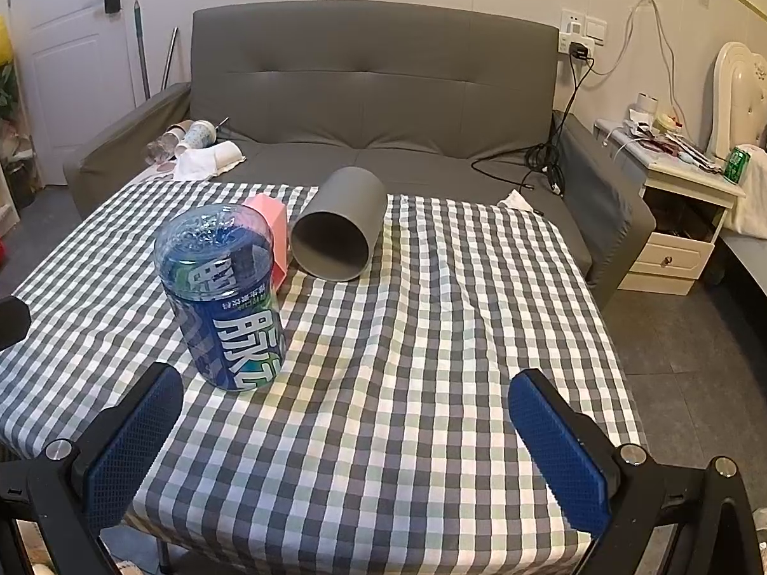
Operator: Would the camera flash's light be weaker by the time it reached the grey cup at pixel [335, 233] than at the white nightstand at pixel [666, 182]?
Robot: no
Operator: If the camera panned right, would the white nightstand at pixel [666, 182]'s distance from the centre of the view grow?
Robot: no
Operator: Suppose a radar at the camera lens pinged once. Would the echo off the white nightstand at pixel [666, 182] arrive before the echo off the grey cup at pixel [335, 233]?
Robot: no
